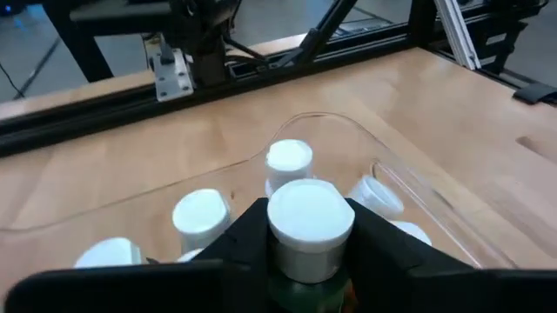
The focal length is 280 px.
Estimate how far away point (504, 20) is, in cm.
51.7
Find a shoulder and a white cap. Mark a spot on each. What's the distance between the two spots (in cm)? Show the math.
Shoulder: pixel (305, 295), depth ~ 8.8 cm
White cap: pixel (310, 213), depth ~ 8.9 cm
Difference across the image ~ 2.6 cm
Depth difference = 8.9 - 8.8 = 0.1 cm
Distance = sqrt(difference across the image**2 + depth difference**2) = sqrt(2.6**2 + 0.1**2) = 2.6 cm
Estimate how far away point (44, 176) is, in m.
0.322
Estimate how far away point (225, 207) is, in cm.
13.6
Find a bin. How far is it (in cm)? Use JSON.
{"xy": [349, 131], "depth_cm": 33.3}
